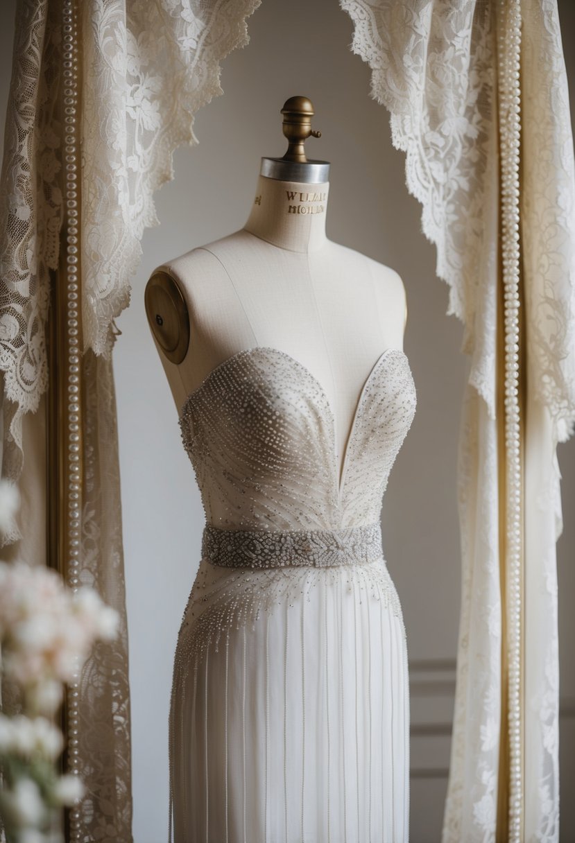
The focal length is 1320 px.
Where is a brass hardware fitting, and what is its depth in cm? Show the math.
Pixel: (297, 127)
Edge pixels: (297, 161), (298, 97)
Span in the image = sqrt((298 - 297)^2 + (161 - 97)^2) = 64 px
True span: about 9.0 cm
Distance from the camera = focal length * true span / span in the image = 1320 * 9.0 / 64 = 185.6 cm
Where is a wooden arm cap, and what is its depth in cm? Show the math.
Pixel: (168, 316)
Edge pixels: (157, 272), (179, 362)
Span in the image = sqrt((179 - 157)^2 + (362 - 272)^2) = 93 px
True span: about 13.0 cm
Distance from the camera = focal length * true span / span in the image = 1320 * 13.0 / 93 = 184.5 cm
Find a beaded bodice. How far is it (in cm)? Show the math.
Pixel: (293, 443)
Edge pixels: (186, 449), (406, 434)
Span in the image = sqrt((406 - 186)^2 + (449 - 434)^2) = 221 px
True span: about 30.1 cm
Distance from the camera = focal length * true span / span in the image = 1320 * 30.1 / 221 = 179.8 cm
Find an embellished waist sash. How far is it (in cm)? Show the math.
Pixel: (290, 546)
Edge pixels: (202, 548), (380, 546)
Span in the image = sqrt((380 - 202)^2 + (548 - 546)^2) = 178 px
True span: about 24.6 cm
Distance from the camera = focal length * true span / span in the image = 1320 * 24.6 / 178 = 182.4 cm
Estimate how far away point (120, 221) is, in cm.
190.0
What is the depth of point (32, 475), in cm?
199.9
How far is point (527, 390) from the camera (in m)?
2.172
